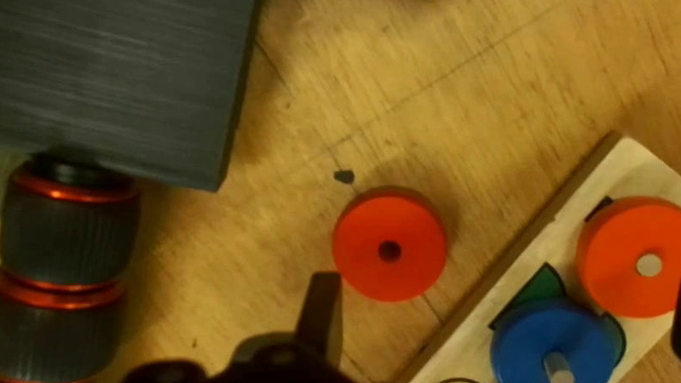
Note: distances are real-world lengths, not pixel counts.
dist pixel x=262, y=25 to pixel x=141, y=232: 7.9 centimetres
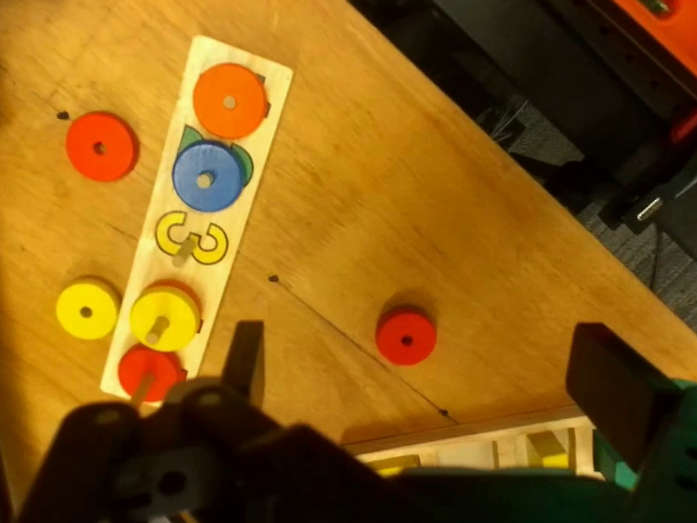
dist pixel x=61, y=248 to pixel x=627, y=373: 29.6 centimetres
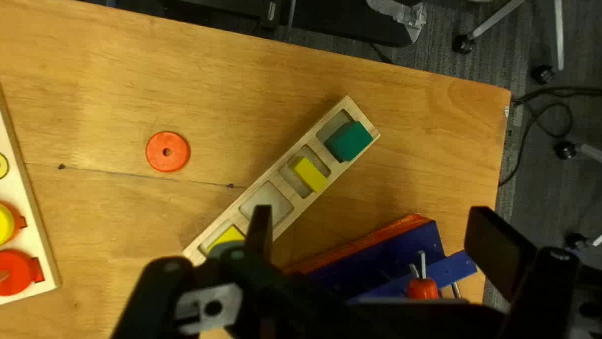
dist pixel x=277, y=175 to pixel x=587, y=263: 175.6 centimetres
